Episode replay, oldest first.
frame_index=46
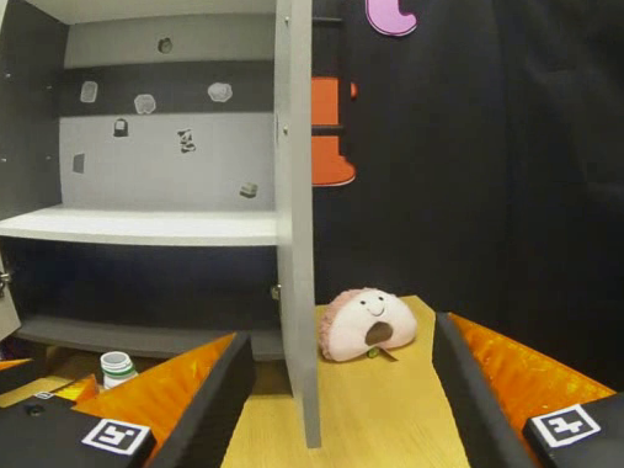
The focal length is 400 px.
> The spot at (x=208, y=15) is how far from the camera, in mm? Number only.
727
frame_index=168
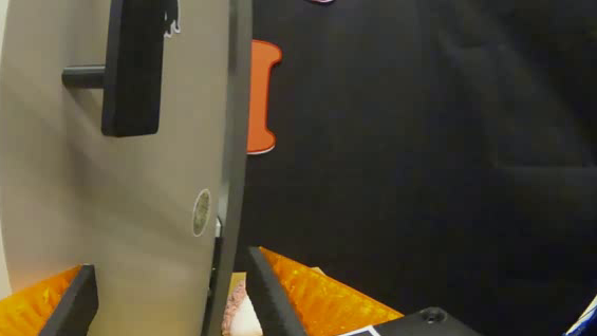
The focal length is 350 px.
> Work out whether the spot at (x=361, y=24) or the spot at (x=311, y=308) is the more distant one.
spot at (x=361, y=24)
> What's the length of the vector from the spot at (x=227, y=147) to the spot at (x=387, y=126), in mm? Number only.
759
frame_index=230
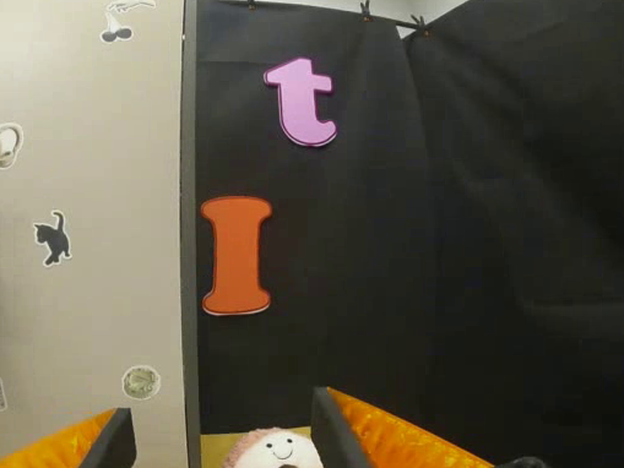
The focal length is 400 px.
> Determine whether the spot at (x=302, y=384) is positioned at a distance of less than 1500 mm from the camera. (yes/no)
Yes
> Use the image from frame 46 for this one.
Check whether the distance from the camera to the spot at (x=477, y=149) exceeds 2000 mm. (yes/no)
No
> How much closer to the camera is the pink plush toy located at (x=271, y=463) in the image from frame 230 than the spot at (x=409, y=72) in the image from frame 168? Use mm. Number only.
401
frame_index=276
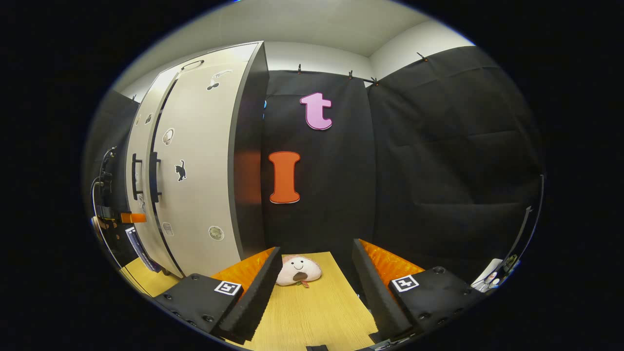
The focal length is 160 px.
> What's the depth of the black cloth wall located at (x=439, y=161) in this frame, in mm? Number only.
592
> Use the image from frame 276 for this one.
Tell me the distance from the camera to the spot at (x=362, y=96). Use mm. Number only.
935
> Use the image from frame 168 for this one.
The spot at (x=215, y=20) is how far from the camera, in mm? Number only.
280
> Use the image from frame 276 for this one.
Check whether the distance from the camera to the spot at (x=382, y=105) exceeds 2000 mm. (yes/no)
No
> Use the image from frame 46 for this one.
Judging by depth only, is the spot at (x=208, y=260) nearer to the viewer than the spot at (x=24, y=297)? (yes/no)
No
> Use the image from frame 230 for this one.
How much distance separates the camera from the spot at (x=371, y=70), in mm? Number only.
1112
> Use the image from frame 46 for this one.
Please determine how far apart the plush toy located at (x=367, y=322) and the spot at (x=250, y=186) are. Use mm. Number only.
418
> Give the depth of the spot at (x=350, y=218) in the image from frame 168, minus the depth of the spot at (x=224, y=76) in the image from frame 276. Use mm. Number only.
694
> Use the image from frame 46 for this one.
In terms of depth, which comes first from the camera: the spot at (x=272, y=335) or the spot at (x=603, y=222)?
spot at (x=272, y=335)
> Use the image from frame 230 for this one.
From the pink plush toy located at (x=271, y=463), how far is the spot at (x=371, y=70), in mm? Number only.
1192
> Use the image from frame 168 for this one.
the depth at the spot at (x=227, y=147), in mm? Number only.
346
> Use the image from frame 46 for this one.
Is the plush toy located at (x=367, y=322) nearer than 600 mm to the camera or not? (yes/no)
No
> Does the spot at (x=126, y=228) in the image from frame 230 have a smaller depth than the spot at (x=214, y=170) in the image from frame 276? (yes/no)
No
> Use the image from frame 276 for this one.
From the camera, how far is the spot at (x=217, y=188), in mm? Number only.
344
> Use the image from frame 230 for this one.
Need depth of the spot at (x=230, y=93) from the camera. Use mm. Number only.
957
